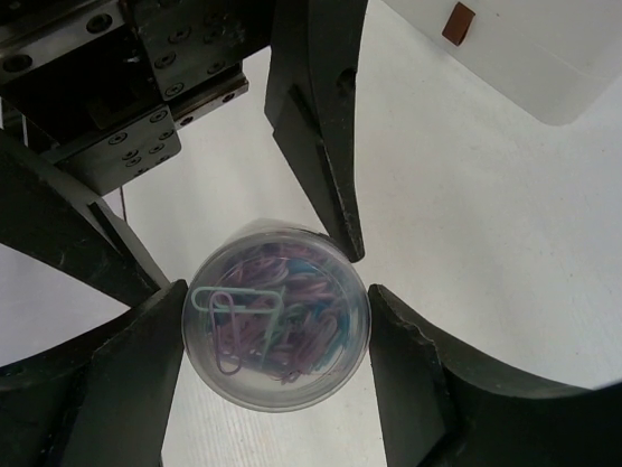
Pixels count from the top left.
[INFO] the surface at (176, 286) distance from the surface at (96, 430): 0.06 m
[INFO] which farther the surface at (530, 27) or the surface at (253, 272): the surface at (530, 27)
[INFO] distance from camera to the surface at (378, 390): 0.13 m
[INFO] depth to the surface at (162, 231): 0.43 m
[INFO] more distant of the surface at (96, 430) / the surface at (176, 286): the surface at (176, 286)
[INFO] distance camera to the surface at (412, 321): 0.11 m
